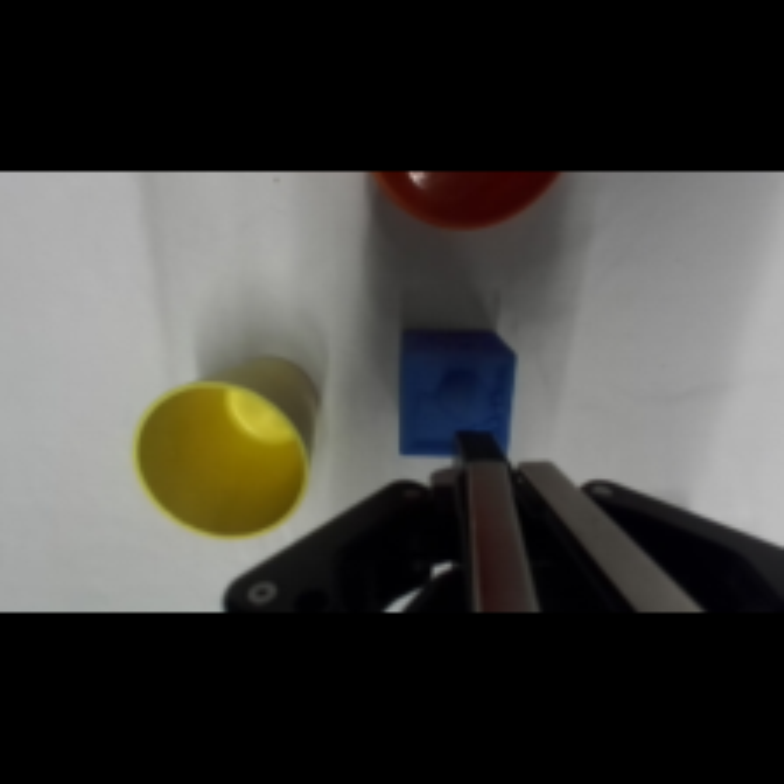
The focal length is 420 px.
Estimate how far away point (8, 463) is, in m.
0.287
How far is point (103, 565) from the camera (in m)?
0.313
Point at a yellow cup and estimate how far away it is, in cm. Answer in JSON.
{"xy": [225, 456], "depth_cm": 25.2}
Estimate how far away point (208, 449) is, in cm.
24.2
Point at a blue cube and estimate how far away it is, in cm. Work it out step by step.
Pixel: (460, 390)
Opposite edges: (400, 393), (512, 393)
Size in the image = 512 - 400 = 112 px
True size ~ 5.7 cm
Distance from the camera = focal length * true size / size in the image = 420 * 5.7 / 112 = 21.4 cm
